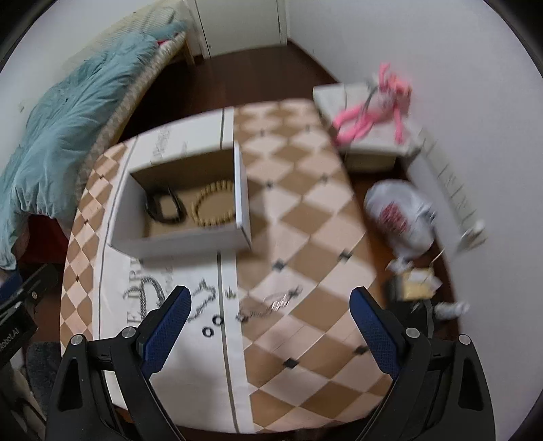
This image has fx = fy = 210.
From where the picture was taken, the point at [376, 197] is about 26.6 inches away.
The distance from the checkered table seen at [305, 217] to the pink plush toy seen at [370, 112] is 26.7 inches.
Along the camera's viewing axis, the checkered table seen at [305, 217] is 11.0 inches out.
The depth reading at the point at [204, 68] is 59.4 inches.
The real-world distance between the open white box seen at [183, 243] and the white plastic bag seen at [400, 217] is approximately 23.1 inches.
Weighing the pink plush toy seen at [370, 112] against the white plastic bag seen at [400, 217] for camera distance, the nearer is the white plastic bag.
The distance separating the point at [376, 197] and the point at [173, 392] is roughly 30.6 inches.
